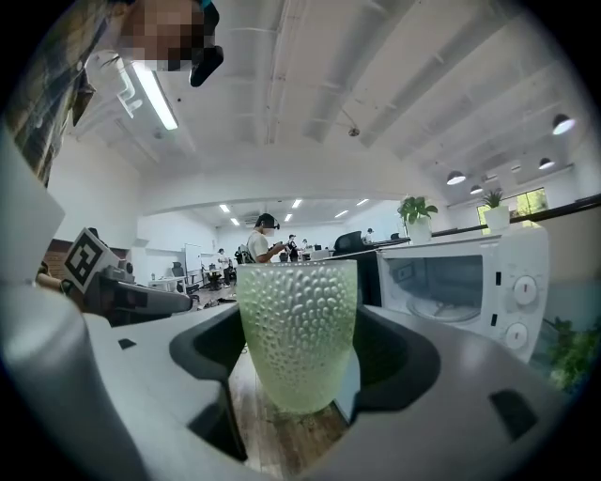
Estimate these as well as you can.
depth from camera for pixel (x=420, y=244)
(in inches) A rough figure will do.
approximately 11in
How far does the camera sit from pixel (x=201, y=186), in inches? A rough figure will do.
approximately 92in
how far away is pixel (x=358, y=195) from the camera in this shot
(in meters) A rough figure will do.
approximately 3.39m
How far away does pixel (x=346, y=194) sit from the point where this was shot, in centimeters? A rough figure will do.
approximately 325cm
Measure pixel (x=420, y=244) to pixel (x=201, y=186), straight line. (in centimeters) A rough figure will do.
approximately 319cm
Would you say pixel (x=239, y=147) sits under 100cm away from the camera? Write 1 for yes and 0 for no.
0
